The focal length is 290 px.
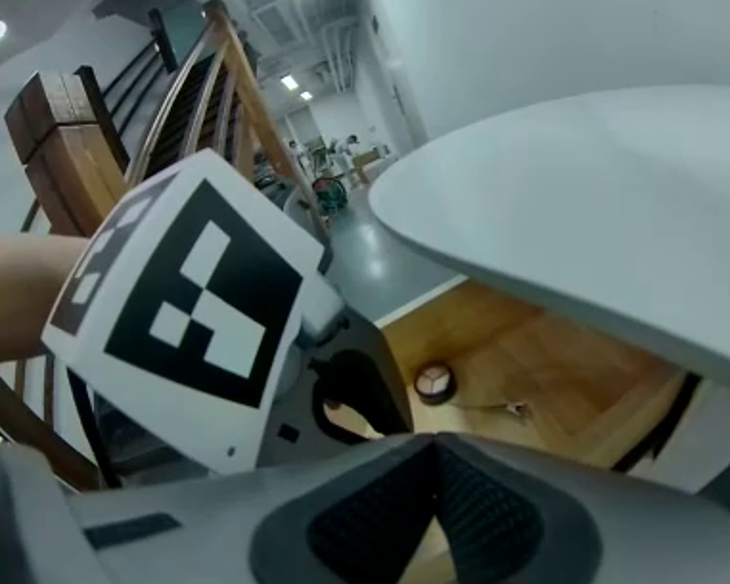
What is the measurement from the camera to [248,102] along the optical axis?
2.078 meters

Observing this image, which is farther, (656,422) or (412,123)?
(412,123)

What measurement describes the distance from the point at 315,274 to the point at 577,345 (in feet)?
0.996

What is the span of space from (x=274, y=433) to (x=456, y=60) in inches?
65.61

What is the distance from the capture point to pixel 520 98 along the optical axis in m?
0.837

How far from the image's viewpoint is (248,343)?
0.308 ft

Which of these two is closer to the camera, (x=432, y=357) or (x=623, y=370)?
(x=623, y=370)

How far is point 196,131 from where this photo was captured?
1.157 metres

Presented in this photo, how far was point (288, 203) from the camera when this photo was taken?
1940 millimetres

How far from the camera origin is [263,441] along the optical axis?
127mm

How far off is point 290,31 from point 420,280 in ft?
11.386

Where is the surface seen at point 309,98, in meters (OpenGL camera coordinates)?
(-1.103, 3.314, -4.588)

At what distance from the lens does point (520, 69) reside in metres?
0.750

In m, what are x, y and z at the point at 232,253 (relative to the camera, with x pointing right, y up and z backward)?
(-0.042, 0.012, -0.092)

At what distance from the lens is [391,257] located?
195.9 cm

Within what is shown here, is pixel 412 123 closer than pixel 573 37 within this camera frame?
No

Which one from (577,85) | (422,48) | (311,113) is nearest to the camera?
(577,85)

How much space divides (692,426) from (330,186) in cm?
379.9

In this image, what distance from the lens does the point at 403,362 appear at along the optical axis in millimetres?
340

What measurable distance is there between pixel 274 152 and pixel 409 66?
49.97 inches

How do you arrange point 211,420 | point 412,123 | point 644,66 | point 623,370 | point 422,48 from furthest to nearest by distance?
1. point 412,123
2. point 422,48
3. point 644,66
4. point 623,370
5. point 211,420

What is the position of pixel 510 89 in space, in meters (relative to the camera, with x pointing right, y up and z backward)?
(0.512, 0.784, -0.863)

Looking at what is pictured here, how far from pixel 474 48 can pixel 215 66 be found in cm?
154.4
